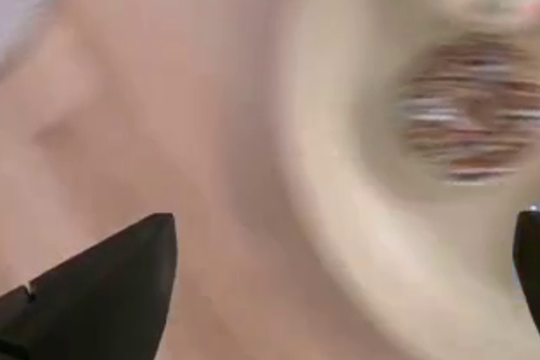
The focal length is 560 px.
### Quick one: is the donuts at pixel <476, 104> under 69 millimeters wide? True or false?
True.

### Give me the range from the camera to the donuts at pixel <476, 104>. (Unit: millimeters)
The donuts at pixel <476, 104> sits about 184 millimeters away.

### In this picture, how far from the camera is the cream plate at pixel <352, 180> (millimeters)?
I'd estimate 202 millimeters.

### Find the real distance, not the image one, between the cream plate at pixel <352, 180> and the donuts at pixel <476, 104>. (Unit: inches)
Around 2.0 inches.

